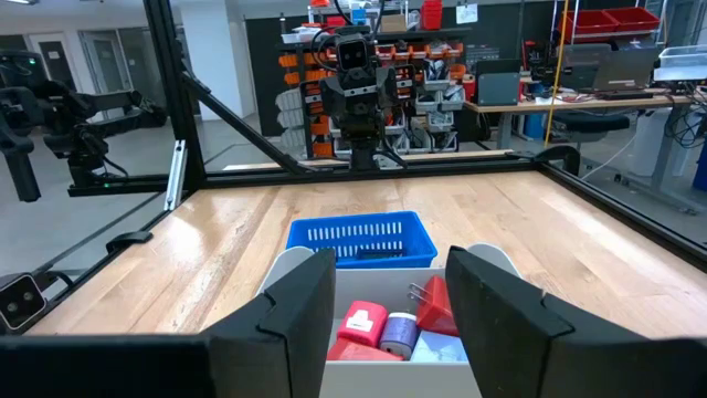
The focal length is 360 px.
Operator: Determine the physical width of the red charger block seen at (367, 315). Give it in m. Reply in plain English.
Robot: To grasp the red charger block seen at (367, 315), the gripper must open about 0.033 meters.
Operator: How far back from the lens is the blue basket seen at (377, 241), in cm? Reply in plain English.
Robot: The depth of the blue basket seen at (377, 241) is 43.8 centimeters.
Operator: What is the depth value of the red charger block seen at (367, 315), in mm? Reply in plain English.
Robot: From the lens, the red charger block seen at (367, 315) is about 300 millimeters away.
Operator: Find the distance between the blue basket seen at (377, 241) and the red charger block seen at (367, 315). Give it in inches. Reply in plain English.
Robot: The red charger block seen at (367, 315) lies at a distance from the blue basket seen at (377, 241) of about 5.8 inches.
